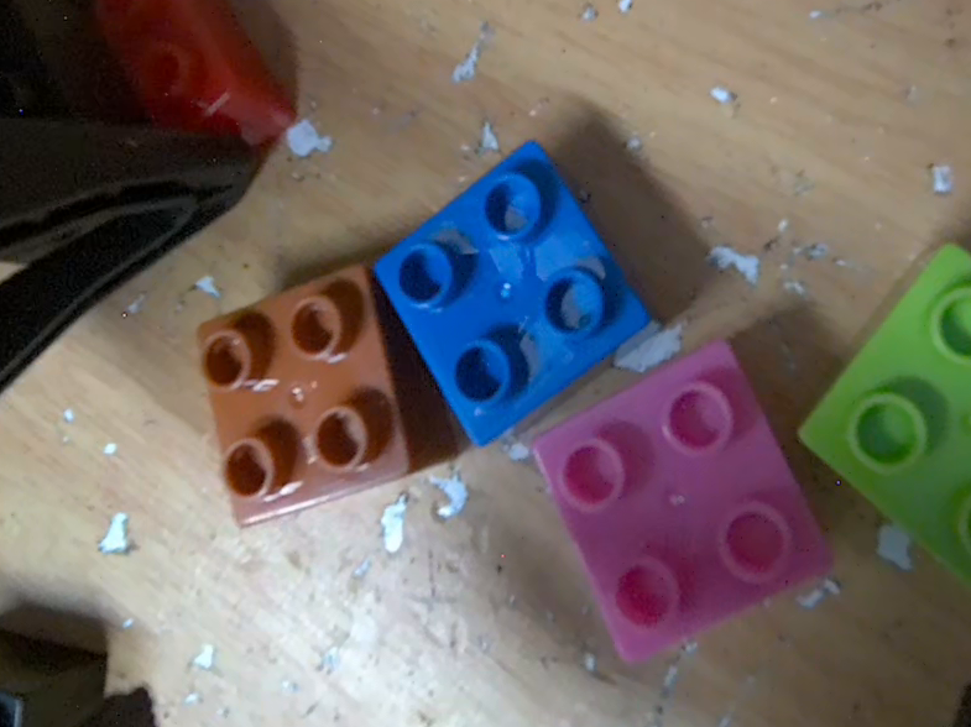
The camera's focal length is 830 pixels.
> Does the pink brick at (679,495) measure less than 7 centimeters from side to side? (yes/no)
yes
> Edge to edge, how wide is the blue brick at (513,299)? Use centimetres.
3.1
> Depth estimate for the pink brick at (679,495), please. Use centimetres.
11.3
